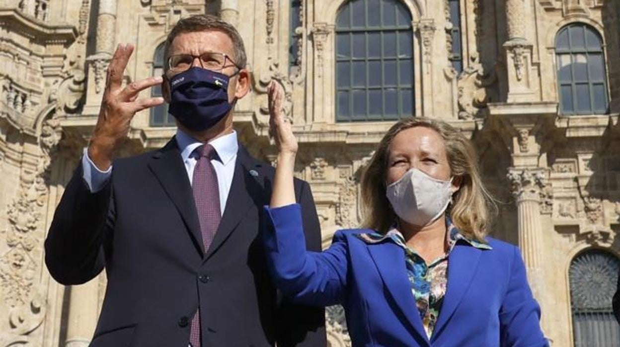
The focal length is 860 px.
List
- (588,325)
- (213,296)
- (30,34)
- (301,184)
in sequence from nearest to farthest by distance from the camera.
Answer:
(213,296) → (301,184) → (588,325) → (30,34)

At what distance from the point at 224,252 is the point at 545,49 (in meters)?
12.1

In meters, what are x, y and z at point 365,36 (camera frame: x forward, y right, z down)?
(14.78, 0.97, -2.37)

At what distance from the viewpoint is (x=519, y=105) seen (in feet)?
42.4

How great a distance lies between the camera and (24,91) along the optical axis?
588 inches

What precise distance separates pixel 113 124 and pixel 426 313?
1357 mm

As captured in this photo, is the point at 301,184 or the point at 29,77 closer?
the point at 301,184

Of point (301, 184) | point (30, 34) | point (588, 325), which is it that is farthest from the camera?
point (30, 34)

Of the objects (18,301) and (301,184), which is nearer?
(301,184)

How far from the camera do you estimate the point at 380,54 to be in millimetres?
14656

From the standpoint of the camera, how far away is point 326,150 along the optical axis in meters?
13.9

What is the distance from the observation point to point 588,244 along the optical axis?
13242 mm

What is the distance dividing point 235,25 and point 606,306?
7498 millimetres

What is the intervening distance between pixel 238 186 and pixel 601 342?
10783mm

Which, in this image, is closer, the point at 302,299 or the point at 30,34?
the point at 302,299

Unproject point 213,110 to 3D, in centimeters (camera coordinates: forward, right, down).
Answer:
(334, -37, -24)

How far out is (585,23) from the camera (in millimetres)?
14508

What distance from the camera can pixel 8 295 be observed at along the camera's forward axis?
542 inches

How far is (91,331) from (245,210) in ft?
34.3

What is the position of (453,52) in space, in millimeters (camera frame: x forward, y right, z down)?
(14742, 2478, -2084)

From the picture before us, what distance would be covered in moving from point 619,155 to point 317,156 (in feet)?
15.7

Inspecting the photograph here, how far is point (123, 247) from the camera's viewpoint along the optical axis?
10.7ft

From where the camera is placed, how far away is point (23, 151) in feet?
47.8
